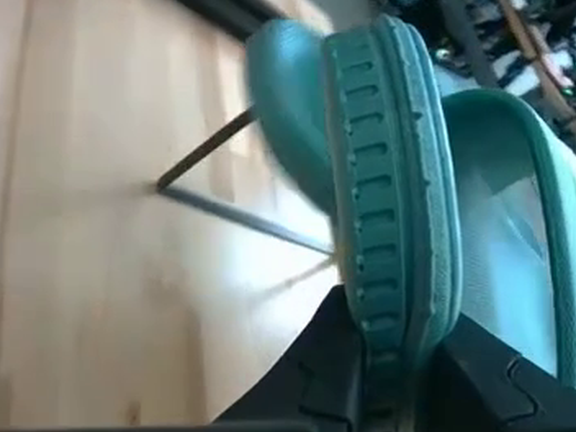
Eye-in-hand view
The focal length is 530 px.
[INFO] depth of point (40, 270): 29 cm.
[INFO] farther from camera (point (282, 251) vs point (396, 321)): Point (282, 251).
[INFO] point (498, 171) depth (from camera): 14 cm.
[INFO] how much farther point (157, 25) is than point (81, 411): 18 cm.
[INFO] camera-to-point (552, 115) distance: 307 cm.
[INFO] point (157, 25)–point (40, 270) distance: 25 cm.
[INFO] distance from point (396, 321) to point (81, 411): 23 cm.
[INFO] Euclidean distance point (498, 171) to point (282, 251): 30 cm.
